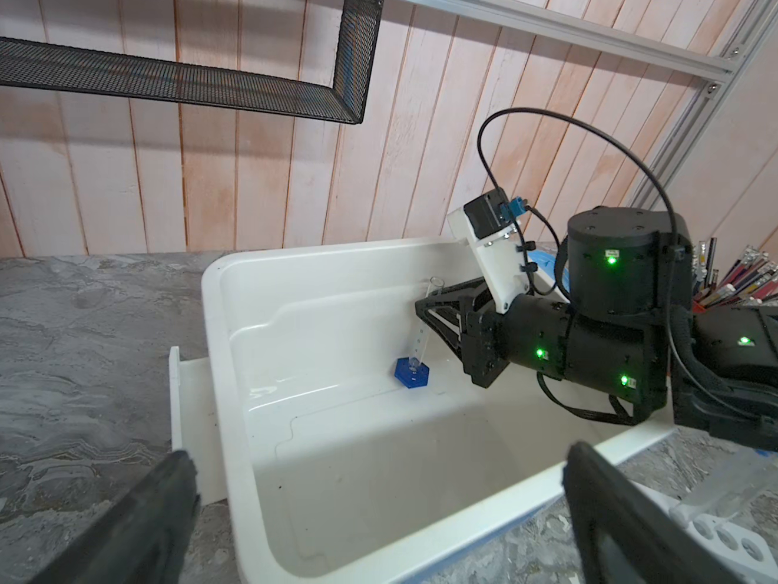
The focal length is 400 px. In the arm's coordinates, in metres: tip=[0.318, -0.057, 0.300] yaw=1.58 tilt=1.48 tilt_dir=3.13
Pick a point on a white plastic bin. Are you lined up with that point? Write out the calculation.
White plastic bin: pixel (376, 474)
Spot straight below the gripper: below the picture
Gap right in the picture ≈ 0.055 m
Gap up in the picture ≈ 0.164 m
Picture right, in the arm's axes = (cos(yaw), sin(yaw)) = (cos(1.58), sin(1.58)) = (-0.009, 1.000)
Picture up, in the arm's axes = (-sin(yaw), cos(yaw)) = (-1.000, -0.009)
Move = gap right * picture right + gap up * picture up = 0.055 * (-0.009, 1.000) + 0.164 * (-1.000, -0.009) = (-0.164, 0.054) m
New position = tip + move = (0.318, -0.057) + (-0.164, 0.054) = (0.154, -0.003) m
Distance to move = sqrt((-0.164)^2 + 0.054^2) = 0.173 m
Lined up (within 0.02 m)? 0.173 >= 0.02, so no
